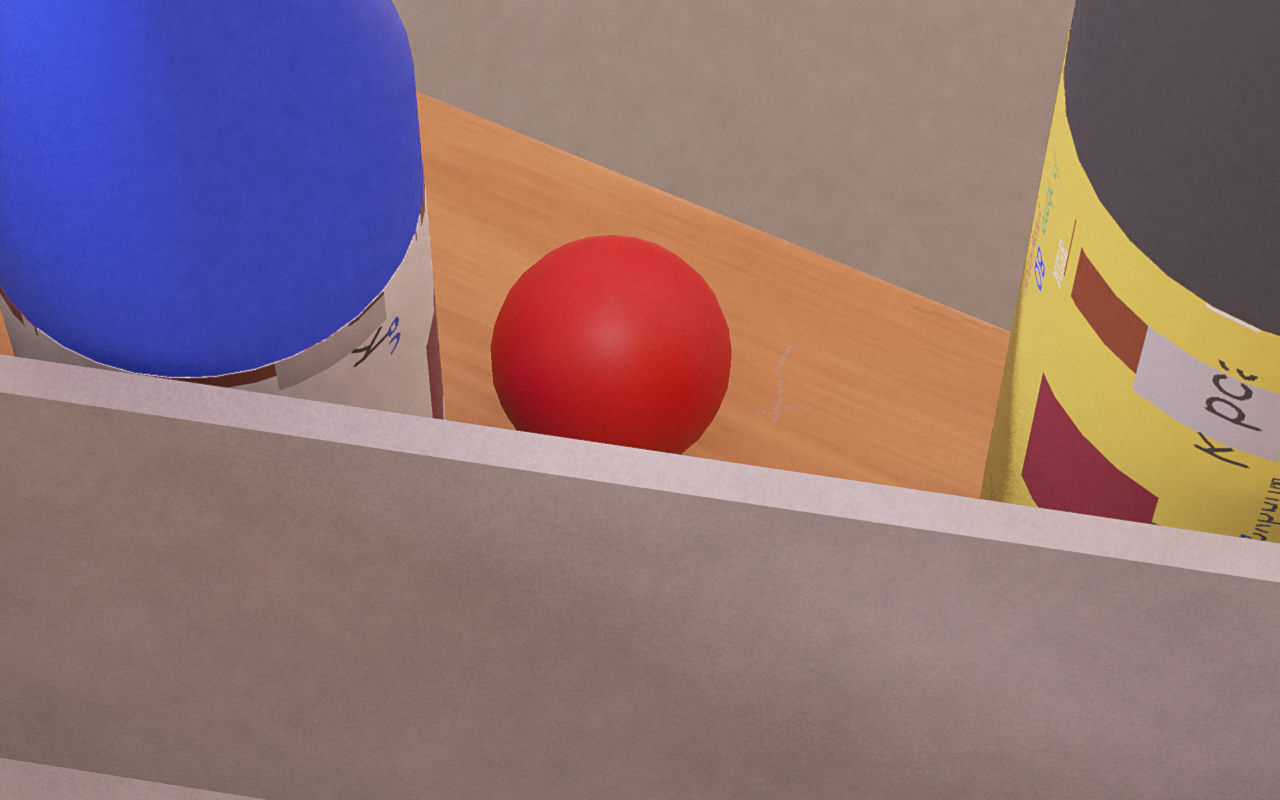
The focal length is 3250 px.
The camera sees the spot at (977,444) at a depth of 551 mm.
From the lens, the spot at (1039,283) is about 429 mm away.
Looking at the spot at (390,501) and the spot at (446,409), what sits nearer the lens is the spot at (390,501).
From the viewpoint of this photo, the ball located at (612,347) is 517 mm away.
